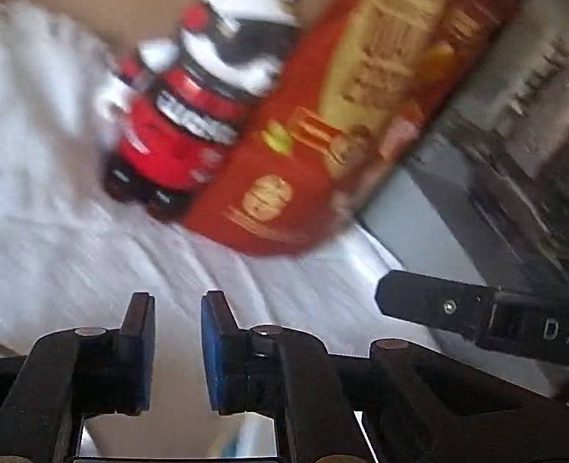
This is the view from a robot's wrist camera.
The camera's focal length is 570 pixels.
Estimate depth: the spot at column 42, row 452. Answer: around 6.3 centimeters
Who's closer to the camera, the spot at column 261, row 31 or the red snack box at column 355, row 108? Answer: the spot at column 261, row 31
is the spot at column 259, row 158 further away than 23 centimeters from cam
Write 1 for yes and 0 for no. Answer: 1
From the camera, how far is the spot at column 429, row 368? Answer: around 9.3 centimeters
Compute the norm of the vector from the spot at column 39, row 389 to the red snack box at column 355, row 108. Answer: around 43.0 centimeters
